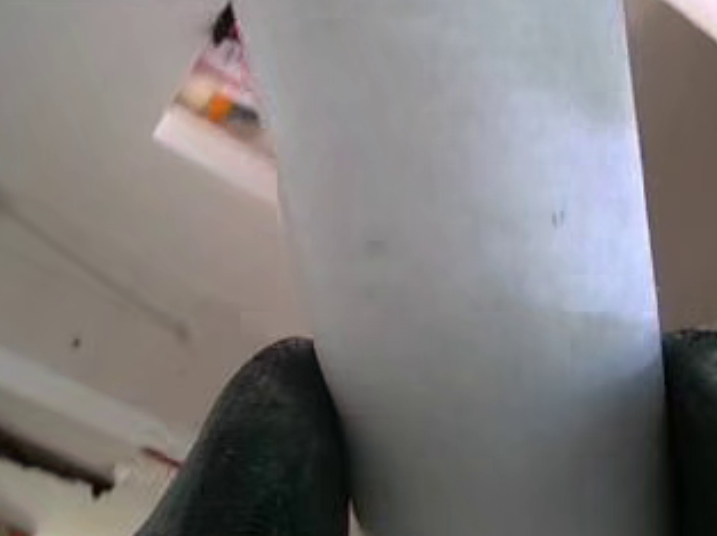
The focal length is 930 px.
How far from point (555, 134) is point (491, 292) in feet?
0.047

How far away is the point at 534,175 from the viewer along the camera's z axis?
76 millimetres

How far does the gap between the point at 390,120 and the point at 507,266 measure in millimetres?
16

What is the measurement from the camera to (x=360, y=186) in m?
0.080

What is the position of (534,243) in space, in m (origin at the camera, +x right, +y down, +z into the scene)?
(0.015, -0.002, 0.077)

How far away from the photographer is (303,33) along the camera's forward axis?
0.079 metres

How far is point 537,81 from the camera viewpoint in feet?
0.247

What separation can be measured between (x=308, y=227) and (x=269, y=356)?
0.053ft

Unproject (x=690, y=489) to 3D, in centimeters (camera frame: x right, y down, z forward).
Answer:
(3.1, 2.1, 8.5)

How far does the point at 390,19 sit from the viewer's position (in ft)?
0.247

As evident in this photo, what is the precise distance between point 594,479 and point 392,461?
0.061ft

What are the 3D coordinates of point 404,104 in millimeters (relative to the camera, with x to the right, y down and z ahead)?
(4, -14, 77)

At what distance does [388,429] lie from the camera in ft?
0.282

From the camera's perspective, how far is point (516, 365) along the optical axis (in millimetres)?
79

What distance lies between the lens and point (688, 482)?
8.5 centimetres

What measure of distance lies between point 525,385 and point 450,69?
0.027 metres

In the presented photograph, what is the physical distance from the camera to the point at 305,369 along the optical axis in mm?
93
